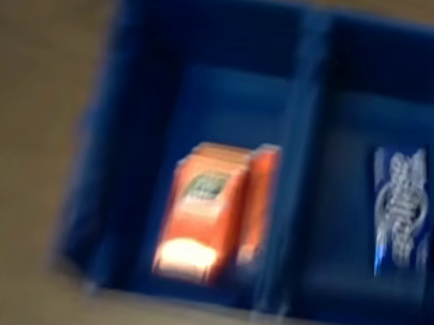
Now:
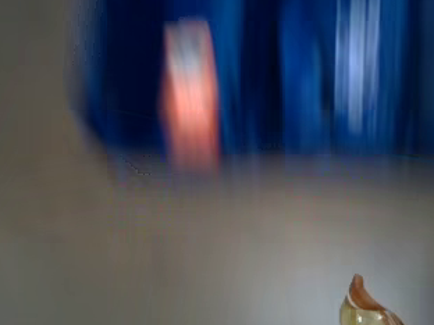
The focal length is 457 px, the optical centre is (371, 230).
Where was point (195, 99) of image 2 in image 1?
[206, 203]
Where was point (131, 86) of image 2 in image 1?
[126, 178]
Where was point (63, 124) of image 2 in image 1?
[0, 175]
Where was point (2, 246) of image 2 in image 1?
out of view
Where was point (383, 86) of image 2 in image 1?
[432, 230]
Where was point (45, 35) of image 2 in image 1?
out of view
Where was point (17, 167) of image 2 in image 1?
out of view
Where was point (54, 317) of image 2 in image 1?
out of view
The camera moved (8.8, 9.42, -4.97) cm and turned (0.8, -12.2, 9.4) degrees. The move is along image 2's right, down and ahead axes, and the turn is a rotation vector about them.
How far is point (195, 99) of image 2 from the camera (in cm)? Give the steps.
Match in image 1: (206, 203)
Lens distortion: small
Corrected for the turn = (206, 203) rotated by (-0.8, 12.2, -9.4) degrees = (308, 229)
Disparity in y = 229 - 99 = 130 px
Pixels from centre = 229 - 230 = -1 px
Depth = (focal length × move down - pixels from centre × move ahead) / disparity = (457 × 9.42 - (-1) × (-4.97)) / 130 = (4304.94 - 4.97) / 130 = 4299.97 / 130 = 33.1 cm
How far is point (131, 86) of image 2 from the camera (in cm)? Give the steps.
Match in image 1: (126, 178)
Lens distortion: small
Corrected for the turn = (126, 178) rotated by (-0.8, 12.2, -9.4) degrees = (236, 218)
Disparity in y = 218 - 86 = 132 px
Pixels from centre = 218 - 230 = -12 px
Depth = (focal length × move down - pixels from centre × move ahead) / disparity = (457 × 9.42 - (-12) × (-4.97)) / 132 = (4304.94 - 59.64) / 132 = 4245.3 / 132 = 32.2 cm
